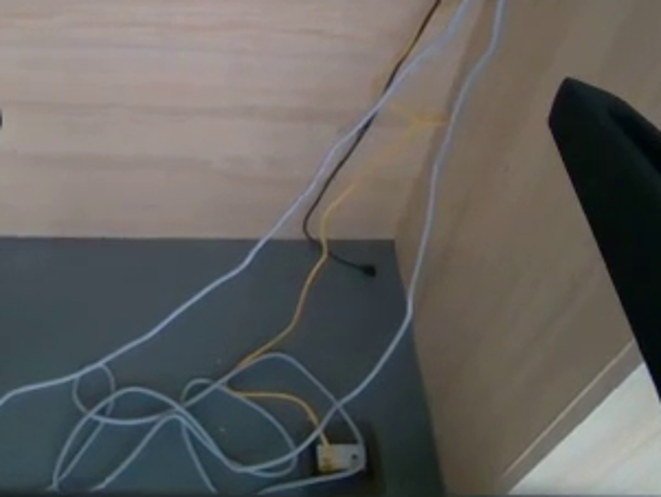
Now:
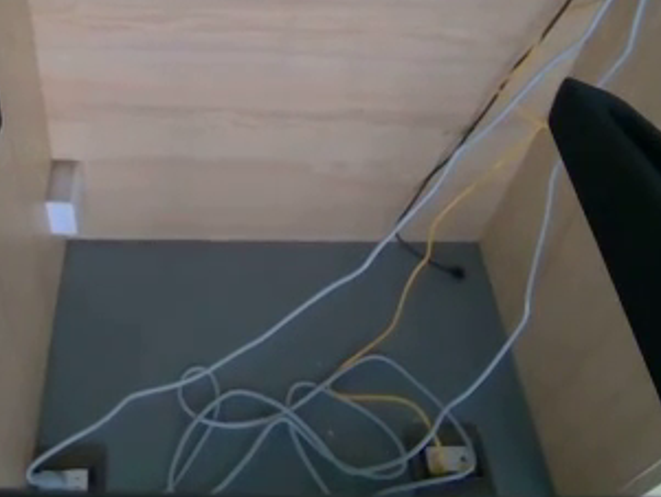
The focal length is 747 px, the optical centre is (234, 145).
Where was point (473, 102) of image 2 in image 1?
[362, 98]
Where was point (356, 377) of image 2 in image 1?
[254, 374]
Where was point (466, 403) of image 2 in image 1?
[357, 400]
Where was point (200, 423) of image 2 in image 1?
[91, 419]
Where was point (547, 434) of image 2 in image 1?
[440, 432]
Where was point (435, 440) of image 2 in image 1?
[322, 438]
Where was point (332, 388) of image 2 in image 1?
[228, 385]
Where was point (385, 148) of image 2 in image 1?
[281, 145]
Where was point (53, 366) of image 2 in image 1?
out of view
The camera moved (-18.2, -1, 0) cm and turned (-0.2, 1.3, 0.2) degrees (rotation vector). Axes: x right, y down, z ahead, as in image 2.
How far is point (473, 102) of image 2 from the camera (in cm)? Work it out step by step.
Match in image 1: (362, 98)
Lens distortion: small
Without the rotation = (362, 98) rotated by (0.2, -1.3, -0.2) degrees = (344, 95)
Parallax in x = 344 − 473 = -129 px
Pixels from centre = 344 − 234 = 110 px
Depth = (focal length × move right − pixels from centre × move ahead) / parallax = (747 × (-18.2) − 110 × 0) / (-129) = (-13595.4 − 0) / (-129) = -13595.4 / (-129) = 105.4 cm
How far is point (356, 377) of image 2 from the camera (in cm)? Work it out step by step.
Match in image 1: (254, 374)
Lens distortion: small
Without the rotation = (254, 374) rotated by (0.2, -1.3, -0.2) degrees = (238, 371)
Parallax in x = 238 − 356 = -118 px
Pixels from centre = 238 − 234 = 4 px
Depth = (focal length × move right − pixels from centre × move ahead) / parallax = (747 × (-18.2) − 4 × 0) / (-118) = (-13595.4 − 0) / (-118) = -13595.4 / (-118) = 115.2 cm
